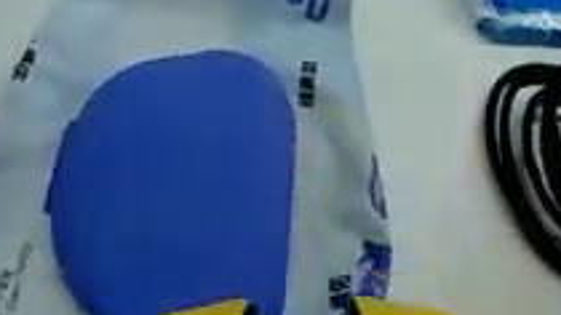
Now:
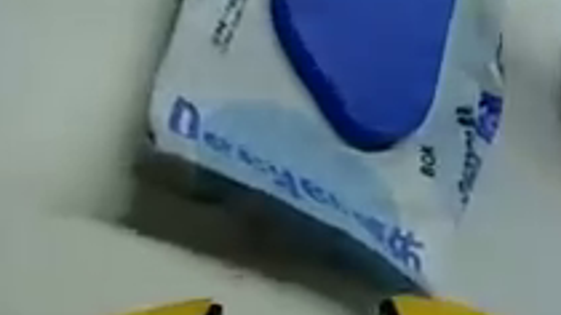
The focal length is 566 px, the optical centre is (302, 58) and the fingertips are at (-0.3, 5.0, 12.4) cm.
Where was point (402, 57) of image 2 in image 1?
[235, 250]
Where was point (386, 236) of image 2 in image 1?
out of view
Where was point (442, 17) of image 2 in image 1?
[283, 173]
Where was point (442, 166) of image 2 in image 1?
out of view
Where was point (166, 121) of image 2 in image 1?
out of view
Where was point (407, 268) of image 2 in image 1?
out of view
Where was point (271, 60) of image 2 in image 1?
out of view
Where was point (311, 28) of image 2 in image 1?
[105, 269]
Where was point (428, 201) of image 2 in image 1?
out of view
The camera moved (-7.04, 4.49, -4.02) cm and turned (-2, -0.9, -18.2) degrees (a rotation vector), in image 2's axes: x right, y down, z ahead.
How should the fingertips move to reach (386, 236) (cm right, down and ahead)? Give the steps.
Match in image 1: out of view, so can't triangulate
Depth ≈ 16.0 cm
Right of the camera ≈ 2.5 cm
Down from the camera ≈ 5.3 cm
From the fingertips = (right, down, depth) - fingertips = (2.5, 5.3, 16.0) - (-0.3, 5.0, 12.4) = (2.8, 0.3, 3.6) cm
Would the fingertips close on that exact spot? no
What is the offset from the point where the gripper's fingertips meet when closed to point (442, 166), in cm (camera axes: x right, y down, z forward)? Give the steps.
Match in image 1: out of view, so can't triangulate
Depth ≈ 18.4 cm
Right of the camera ≈ 4.7 cm
Down from the camera ≈ 3.7 cm
From the fingertips = (right, down, depth) - fingertips = (4.7, 3.7, 18.4) - (-0.3, 5.0, 12.4) = (5.0, -1.3, 6.0) cm
Would the fingertips close on that exact spot? no
